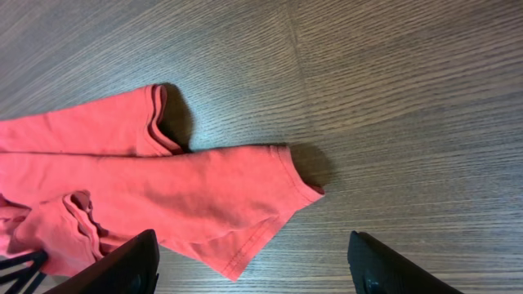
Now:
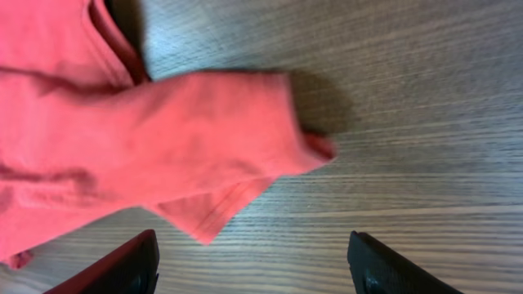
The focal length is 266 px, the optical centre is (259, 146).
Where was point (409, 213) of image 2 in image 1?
hidden
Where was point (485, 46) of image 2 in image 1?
[383, 179]
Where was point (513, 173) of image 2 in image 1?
[414, 252]
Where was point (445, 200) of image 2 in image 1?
hidden
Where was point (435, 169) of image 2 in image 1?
hidden
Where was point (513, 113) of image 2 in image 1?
[405, 216]
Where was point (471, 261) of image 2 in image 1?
out of view
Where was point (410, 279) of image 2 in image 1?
on the gripper
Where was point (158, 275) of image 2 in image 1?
on the gripper
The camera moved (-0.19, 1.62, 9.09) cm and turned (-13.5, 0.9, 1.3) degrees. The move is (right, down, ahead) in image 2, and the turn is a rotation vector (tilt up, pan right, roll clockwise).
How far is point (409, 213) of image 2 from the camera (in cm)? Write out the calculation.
In image 1: hidden, so can't triangulate
Estimated depth ≈ 14.5 cm
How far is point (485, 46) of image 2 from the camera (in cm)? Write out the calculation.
In image 1: (383, 179)
Lens distortion: small
Corrected for the turn = (383, 179) rotated by (13.5, -0.9, -1.3) degrees = (378, 113)
Shift in x = 378 − 485 = -107 px
Pixels from centre = 378 − 259 = 119 px
Depth = (focal length × move right − pixels from centre × move ahead) ÷ shift = (266 × (-0.19) − 119 × 9.09) ÷ (-107) = (-50.54 − 1081.71) ÷ (-107) = -1132.25 ÷ (-107) = 10.6 cm
